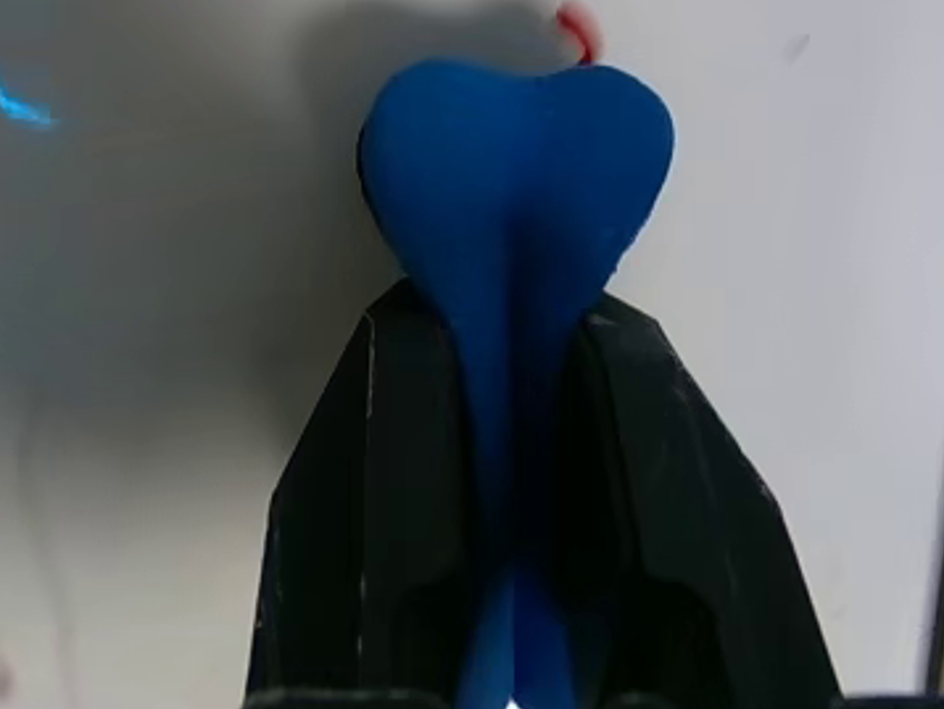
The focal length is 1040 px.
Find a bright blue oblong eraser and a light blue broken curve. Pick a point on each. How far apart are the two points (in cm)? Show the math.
Bright blue oblong eraser: pixel (515, 180), depth ~ 11.6 cm
Light blue broken curve: pixel (17, 106), depth ~ 12.5 cm
Offset across the image ~ 6.0 cm
Depth offset = 12.5 - 11.6 = 0.9 cm
Total distance = sqrt(offset across the image**2 + depth offset**2) = sqrt(6.0**2 + 0.9**2) = 6.1 cm
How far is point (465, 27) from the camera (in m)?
0.141
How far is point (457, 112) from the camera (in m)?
0.116
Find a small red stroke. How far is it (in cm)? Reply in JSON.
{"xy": [576, 27], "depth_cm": 14.7}
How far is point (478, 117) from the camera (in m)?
0.116
